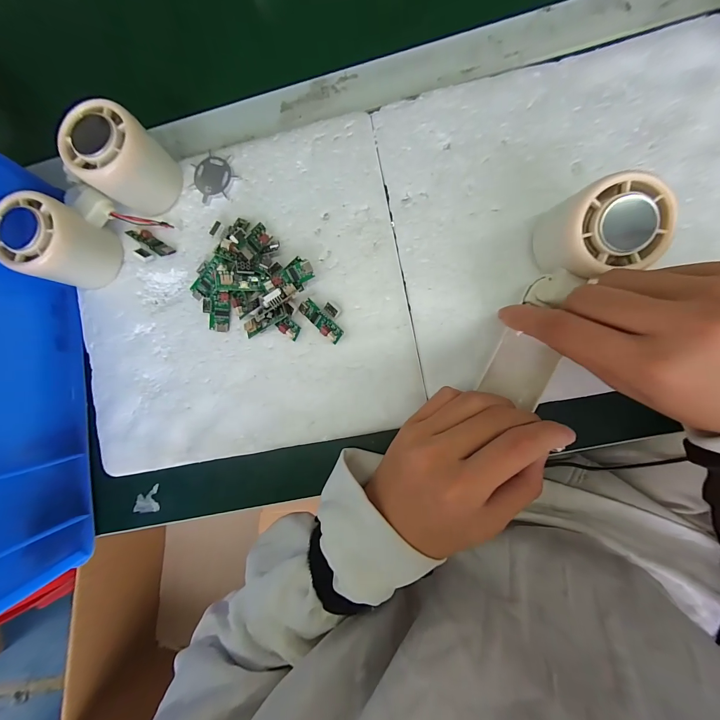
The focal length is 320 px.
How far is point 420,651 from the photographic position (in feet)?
0.64

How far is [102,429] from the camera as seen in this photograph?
10.67 inches

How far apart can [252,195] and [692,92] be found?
330 mm

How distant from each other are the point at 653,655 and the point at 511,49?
1.388ft

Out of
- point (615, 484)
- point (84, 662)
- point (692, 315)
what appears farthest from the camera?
point (84, 662)

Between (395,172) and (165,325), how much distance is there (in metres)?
0.22

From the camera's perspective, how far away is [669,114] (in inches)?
9.15

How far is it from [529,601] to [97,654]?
1054 mm

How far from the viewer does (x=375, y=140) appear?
0.840 feet

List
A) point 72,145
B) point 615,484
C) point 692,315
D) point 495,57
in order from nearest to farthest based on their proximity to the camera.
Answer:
point 692,315, point 72,145, point 495,57, point 615,484

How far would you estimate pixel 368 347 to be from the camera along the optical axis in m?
0.25

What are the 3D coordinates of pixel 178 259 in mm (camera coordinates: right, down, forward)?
(-150, -83, 267)

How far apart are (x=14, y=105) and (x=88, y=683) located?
1408 millimetres

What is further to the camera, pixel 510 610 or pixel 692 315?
pixel 510 610

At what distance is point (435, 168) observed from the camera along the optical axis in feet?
0.82

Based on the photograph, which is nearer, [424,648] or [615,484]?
[424,648]

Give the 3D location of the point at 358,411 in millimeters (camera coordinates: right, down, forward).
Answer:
(-1, 40, 249)

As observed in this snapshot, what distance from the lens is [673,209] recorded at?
0.575ft

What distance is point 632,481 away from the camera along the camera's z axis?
0.33 metres

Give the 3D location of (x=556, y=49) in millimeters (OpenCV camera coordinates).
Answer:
(153, -242, 253)

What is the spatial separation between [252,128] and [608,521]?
0.49 meters

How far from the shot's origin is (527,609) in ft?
0.78
